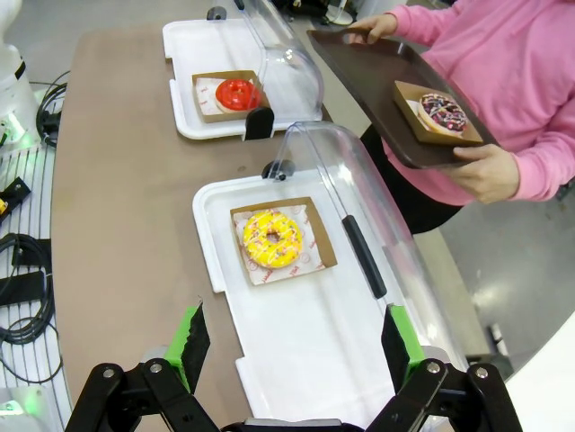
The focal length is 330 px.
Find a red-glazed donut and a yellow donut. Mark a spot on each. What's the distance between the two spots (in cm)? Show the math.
Red-glazed donut: pixel (236, 94), depth ≈ 62.9 cm
Yellow donut: pixel (276, 252), depth ≈ 48.7 cm
Offset in the image plane ≈ 32.1 cm
Depth offset = 62.9 - 48.7 = 14.2 cm
Total distance = sqrt(offset in the image plane^2 + depth offset^2) = sqrt(32.1^2 + 14.2^2) = 35.1 cm
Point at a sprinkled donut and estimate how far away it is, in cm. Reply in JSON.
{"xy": [440, 112], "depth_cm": 44.4}
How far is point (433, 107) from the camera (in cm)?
45.0
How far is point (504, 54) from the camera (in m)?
0.43
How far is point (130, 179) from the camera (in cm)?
52.3
